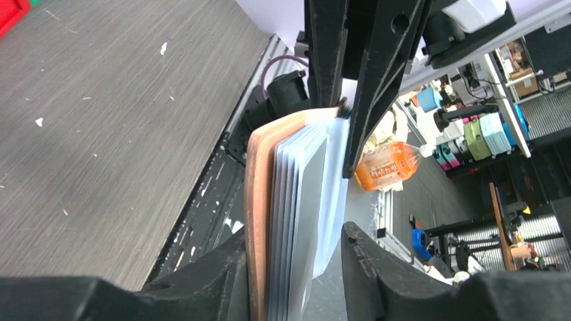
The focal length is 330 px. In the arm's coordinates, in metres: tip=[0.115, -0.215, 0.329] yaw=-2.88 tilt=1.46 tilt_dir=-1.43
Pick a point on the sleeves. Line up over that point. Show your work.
Sleeves: pixel (304, 195)
Where the gripper would land: (75, 304)
Gap right in the picture ~ -0.030 m (measured parallel to the ground, though from here the point appears right of the landing spot)
Gap up in the picture ~ -0.009 m (measured parallel to the ground, though from here the point appears above the landing spot)
Picture right, in the arm's axes = (cos(yaw), sin(yaw)) = (cos(-2.88), sin(-2.88)) = (-0.966, -0.259)
Picture up, in the arm's axes = (-sin(yaw), cos(yaw)) = (0.259, -0.966)
Move = gap right * picture right + gap up * picture up = -0.030 * (-0.966, -0.259) + (-0.009) * (0.259, -0.966) = (0.027, 0.016) m
New position = tip + move = (0.115, -0.215) + (0.027, 0.016) = (0.142, -0.199) m
Distance to move = sqrt(0.027**2 + 0.016**2) = 0.031 m
Already lined up (within 0.02 m)? 0.031 >= 0.02, so no
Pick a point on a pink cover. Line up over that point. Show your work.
Pink cover: pixel (257, 227)
Where the gripper would land: (75, 304)
Gap right in the picture ~ -0.041 m (measured parallel to the ground, though from here the point appears right of the landing spot)
Gap up in the picture ~ -0.022 m (measured parallel to the ground, though from here the point appears above the landing spot)
Picture right, in the arm's axes = (cos(yaw), sin(yaw)) = (cos(-2.88), sin(-2.88)) = (-0.966, -0.259)
Picture up, in the arm's axes = (-sin(yaw), cos(yaw)) = (0.259, -0.966)
Move = gap right * picture right + gap up * picture up = -0.041 * (-0.966, -0.259) + (-0.022) * (0.259, -0.966) = (0.034, 0.032) m
New position = tip + move = (0.115, -0.215) + (0.034, 0.032) = (0.149, -0.183) m
Distance to move = sqrt(0.034**2 + 0.032**2) = 0.047 m
Already lined up (within 0.02 m)? 0.047 >= 0.02, so no
